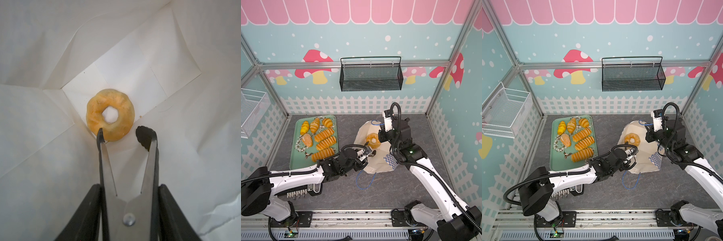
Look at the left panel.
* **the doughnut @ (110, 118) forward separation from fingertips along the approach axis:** 6 in
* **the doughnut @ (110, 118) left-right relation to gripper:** left
